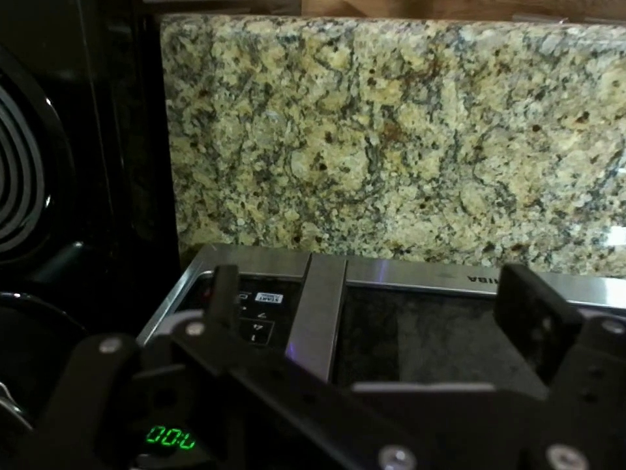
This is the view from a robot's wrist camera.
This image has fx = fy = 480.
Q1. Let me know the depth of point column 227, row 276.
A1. approximately 14.2 centimetres

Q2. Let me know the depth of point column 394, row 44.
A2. approximately 36.5 centimetres

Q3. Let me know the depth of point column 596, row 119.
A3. approximately 37.3 centimetres

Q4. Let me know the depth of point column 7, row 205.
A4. approximately 39.9 centimetres

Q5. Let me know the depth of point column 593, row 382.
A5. approximately 9.3 centimetres

